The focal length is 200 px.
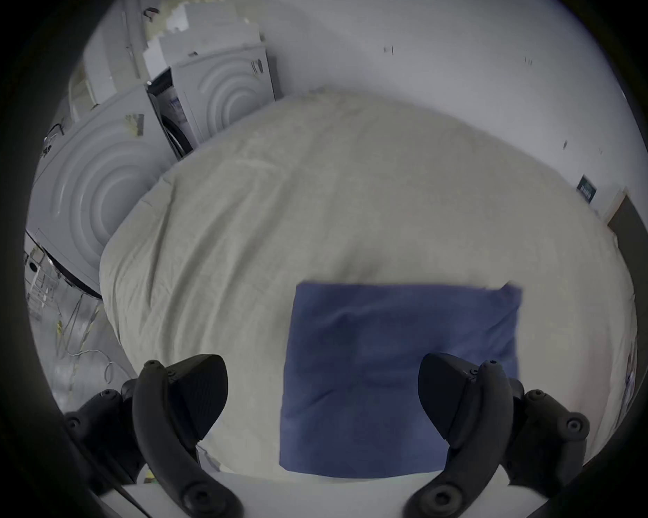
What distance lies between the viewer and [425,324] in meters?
0.176

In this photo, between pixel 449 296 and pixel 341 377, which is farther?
pixel 449 296

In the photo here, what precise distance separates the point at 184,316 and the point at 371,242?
0.846 feet

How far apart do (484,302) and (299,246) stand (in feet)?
0.792

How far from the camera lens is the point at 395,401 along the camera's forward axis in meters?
0.144

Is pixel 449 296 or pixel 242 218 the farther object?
pixel 242 218

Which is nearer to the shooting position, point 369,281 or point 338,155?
point 369,281

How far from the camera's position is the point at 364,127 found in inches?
16.83

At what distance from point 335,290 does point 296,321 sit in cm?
5.2

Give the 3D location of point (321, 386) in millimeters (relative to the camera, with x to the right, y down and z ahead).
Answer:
(-2, 117, 156)

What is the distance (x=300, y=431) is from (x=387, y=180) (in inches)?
13.97

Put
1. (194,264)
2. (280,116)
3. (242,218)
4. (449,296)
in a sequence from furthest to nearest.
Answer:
1. (280,116)
2. (242,218)
3. (194,264)
4. (449,296)

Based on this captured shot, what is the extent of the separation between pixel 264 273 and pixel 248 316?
5.3 centimetres

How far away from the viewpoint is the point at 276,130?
45.0 cm

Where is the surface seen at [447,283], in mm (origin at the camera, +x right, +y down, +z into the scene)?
(145, 29, 202)

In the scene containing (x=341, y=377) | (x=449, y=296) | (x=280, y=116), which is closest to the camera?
(x=341, y=377)

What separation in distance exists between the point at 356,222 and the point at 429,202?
0.128m

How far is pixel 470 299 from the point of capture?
0.188 metres

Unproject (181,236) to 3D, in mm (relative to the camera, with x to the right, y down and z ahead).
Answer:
(-241, -40, 275)

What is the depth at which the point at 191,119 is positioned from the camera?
19.60 inches

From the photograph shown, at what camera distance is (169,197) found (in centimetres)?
34.8

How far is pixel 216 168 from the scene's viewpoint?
0.374 meters

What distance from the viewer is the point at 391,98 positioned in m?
0.707
